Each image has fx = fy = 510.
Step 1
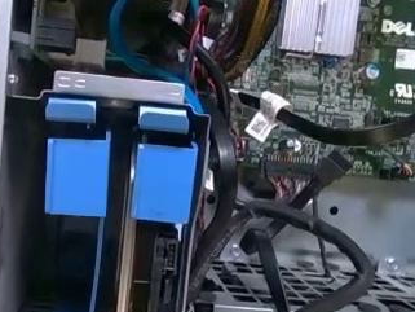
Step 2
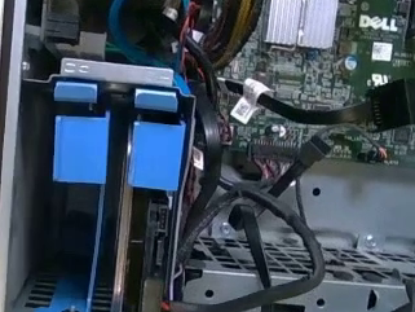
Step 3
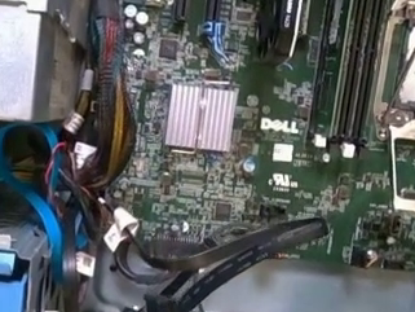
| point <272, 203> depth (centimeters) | 37 |
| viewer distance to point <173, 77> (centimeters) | 35 |
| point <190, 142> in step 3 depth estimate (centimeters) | 35 |
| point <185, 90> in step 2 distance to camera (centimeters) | 25 |
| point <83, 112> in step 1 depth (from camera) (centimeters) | 16 |
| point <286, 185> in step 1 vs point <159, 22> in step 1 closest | point <159, 22> in step 1 |
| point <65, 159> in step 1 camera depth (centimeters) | 17 |
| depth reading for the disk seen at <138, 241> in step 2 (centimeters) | 21 |
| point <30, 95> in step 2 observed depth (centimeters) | 19 |
